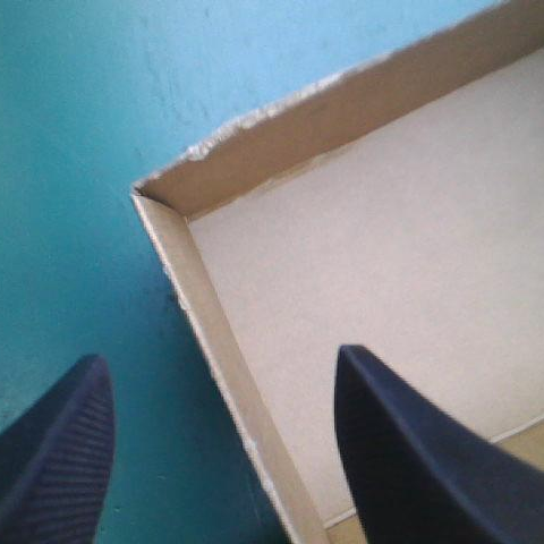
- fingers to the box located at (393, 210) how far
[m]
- About 0.217m.
